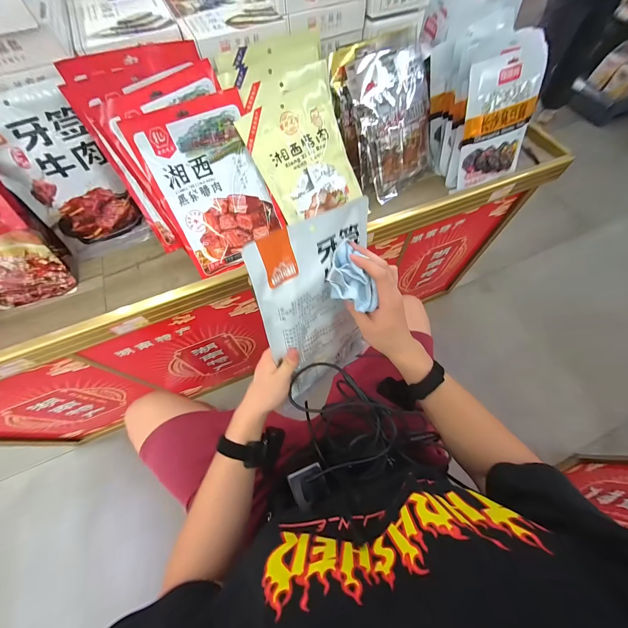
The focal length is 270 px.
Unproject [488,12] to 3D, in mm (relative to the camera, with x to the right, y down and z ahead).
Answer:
(381, -657, 589)

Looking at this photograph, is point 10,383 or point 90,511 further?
point 90,511

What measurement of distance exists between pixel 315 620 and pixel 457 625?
160 mm

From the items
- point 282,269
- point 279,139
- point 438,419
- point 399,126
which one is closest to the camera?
point 282,269

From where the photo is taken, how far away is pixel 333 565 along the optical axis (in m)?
0.243

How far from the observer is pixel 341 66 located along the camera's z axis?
1.821 ft

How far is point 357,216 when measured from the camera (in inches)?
15.57

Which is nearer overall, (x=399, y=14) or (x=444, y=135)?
(x=399, y=14)

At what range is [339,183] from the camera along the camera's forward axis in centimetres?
61.9

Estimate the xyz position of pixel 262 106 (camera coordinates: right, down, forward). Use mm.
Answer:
(-101, -404, 527)

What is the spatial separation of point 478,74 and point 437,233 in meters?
0.374

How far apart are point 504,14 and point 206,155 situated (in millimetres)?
730

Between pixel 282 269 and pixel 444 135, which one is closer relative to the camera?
pixel 282 269

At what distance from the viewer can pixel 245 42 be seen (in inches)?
19.39

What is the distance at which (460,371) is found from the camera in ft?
5.096

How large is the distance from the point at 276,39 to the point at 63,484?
1.533 metres

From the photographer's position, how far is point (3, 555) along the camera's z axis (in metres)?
0.900

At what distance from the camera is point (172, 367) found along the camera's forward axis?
0.852m

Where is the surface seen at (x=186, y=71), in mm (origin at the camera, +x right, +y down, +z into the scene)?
(-231, -437, 488)

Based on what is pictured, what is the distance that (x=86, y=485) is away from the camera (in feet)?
3.431

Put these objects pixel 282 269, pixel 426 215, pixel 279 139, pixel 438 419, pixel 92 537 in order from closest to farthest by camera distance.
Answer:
pixel 282 269
pixel 438 419
pixel 279 139
pixel 426 215
pixel 92 537

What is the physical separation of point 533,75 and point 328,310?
647mm

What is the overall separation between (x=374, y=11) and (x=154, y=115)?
1.567ft
